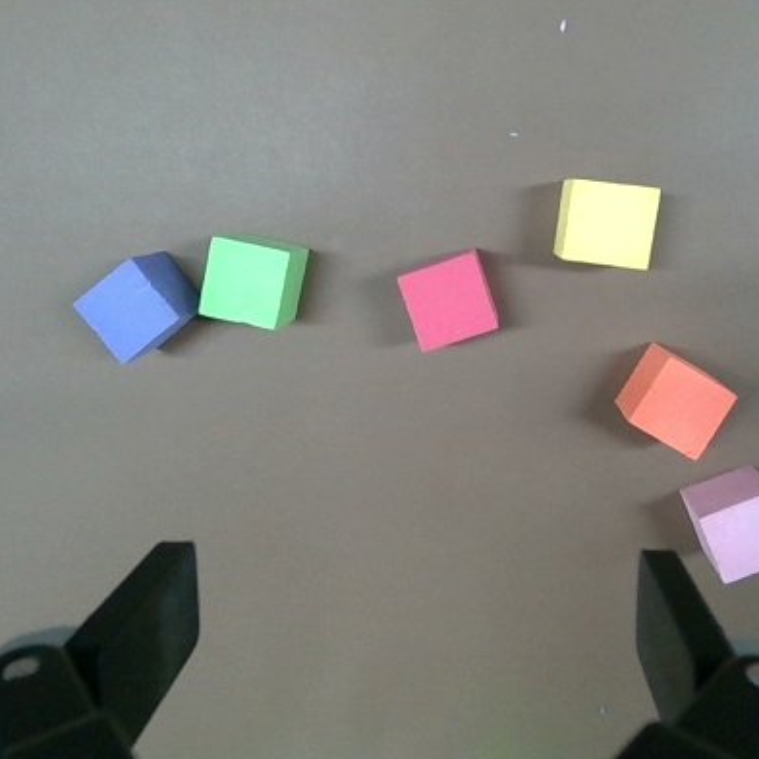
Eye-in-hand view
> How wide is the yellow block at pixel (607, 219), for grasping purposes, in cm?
Approximately 6.9 cm
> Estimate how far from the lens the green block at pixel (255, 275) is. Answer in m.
Approximately 0.555 m
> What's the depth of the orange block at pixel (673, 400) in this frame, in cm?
Approximately 56.5 cm
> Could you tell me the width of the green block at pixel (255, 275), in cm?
Approximately 7.1 cm
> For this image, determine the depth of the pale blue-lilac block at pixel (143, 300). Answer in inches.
Approximately 22.0 in
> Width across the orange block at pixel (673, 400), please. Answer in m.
Approximately 0.075 m
